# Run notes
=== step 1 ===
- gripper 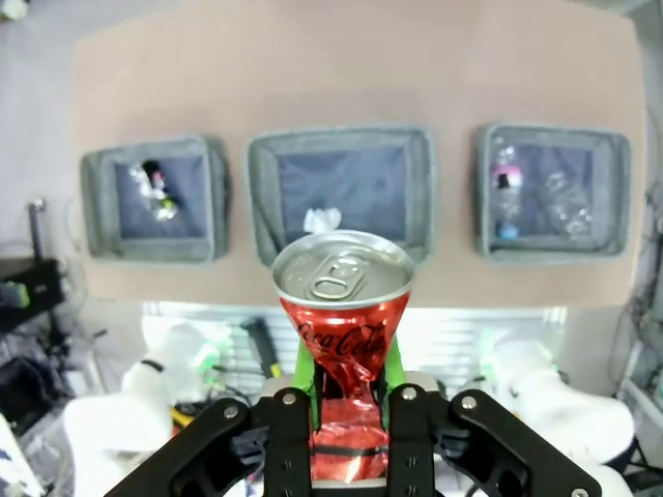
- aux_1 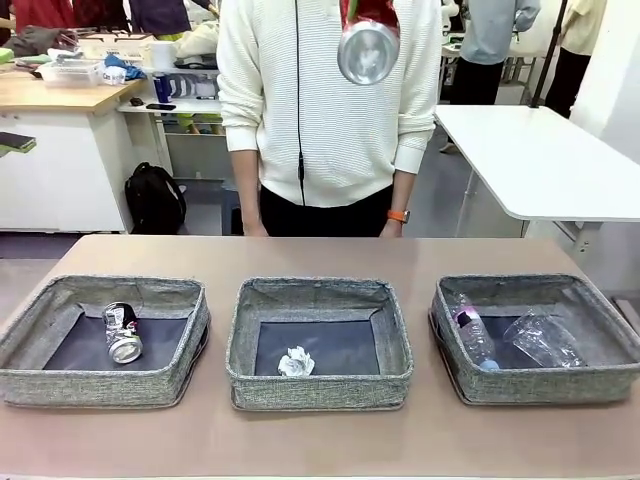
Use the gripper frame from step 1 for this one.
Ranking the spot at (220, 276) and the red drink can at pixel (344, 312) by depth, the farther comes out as the spot at (220, 276).
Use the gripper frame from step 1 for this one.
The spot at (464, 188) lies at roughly 24.1in from the camera.
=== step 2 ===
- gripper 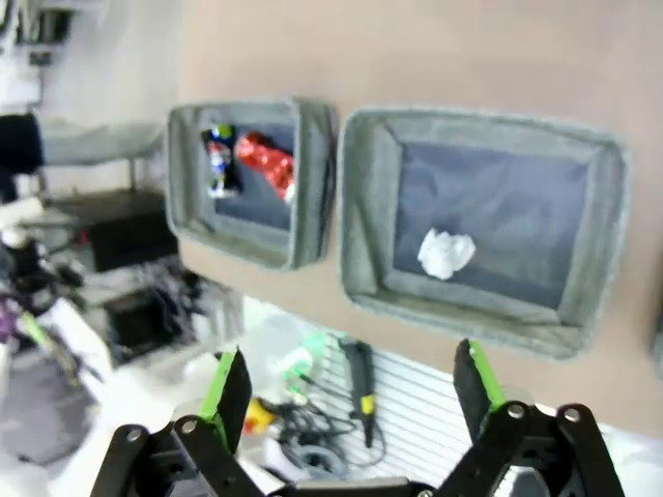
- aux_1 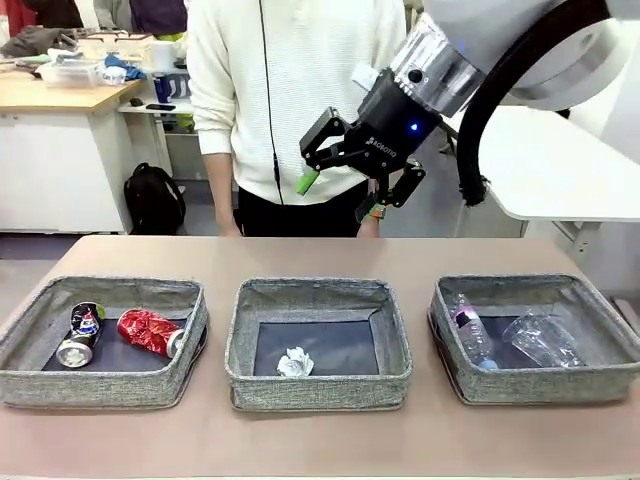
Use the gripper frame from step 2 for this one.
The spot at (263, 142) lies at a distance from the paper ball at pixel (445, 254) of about 12.1in.
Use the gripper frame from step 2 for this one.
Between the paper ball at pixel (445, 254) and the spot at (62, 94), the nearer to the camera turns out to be the paper ball at pixel (445, 254).
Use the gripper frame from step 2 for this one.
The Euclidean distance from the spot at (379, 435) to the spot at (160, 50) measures 96.2in.
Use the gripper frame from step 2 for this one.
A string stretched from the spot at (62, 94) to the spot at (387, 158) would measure 174.3in.
